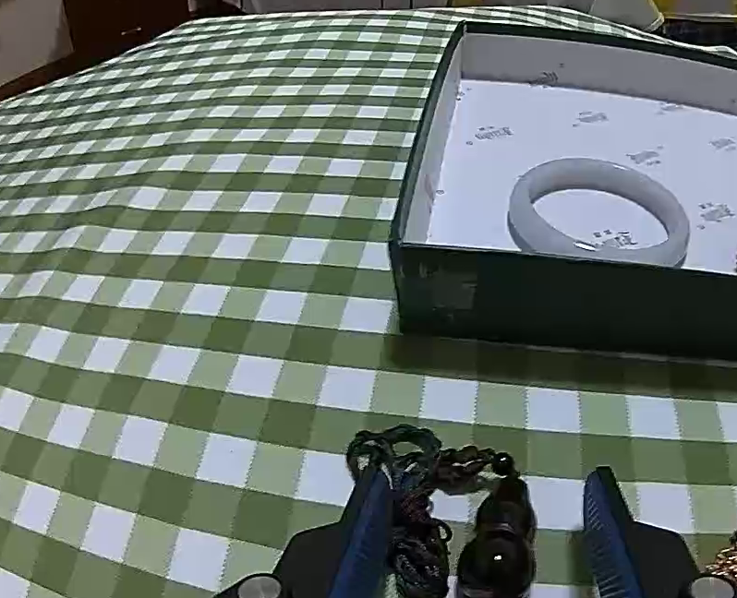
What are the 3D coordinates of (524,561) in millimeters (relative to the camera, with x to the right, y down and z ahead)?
(31, 55, 107)

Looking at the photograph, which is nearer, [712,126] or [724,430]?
[724,430]

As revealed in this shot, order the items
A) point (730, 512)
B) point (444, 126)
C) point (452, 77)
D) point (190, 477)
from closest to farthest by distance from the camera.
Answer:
point (730, 512) → point (190, 477) → point (444, 126) → point (452, 77)

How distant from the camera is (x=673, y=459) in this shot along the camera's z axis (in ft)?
0.426

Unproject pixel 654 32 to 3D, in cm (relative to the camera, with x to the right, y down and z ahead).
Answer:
(26.2, -26.8, 46.0)

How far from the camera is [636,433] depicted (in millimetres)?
137

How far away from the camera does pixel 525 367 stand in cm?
15.7

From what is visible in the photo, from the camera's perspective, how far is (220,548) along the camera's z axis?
4.98 inches

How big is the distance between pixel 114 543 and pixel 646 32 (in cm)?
52.8

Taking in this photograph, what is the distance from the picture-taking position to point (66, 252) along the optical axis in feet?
0.728

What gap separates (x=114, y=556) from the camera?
0.414 ft

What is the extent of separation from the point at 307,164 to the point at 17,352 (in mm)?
145

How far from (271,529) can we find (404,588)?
3.6cm

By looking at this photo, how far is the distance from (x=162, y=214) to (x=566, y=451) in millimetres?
187

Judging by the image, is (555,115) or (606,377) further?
(555,115)

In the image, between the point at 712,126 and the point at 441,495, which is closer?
the point at 441,495

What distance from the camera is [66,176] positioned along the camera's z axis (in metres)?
0.274

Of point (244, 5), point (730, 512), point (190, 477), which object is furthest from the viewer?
point (244, 5)

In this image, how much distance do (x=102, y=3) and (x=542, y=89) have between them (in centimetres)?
193.2

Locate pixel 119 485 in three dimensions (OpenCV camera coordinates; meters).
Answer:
(-0.071, 0.049, 0.141)

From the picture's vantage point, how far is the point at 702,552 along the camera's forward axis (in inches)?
4.32

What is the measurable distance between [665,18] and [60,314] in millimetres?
578

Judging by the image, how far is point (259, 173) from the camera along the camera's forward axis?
247 mm
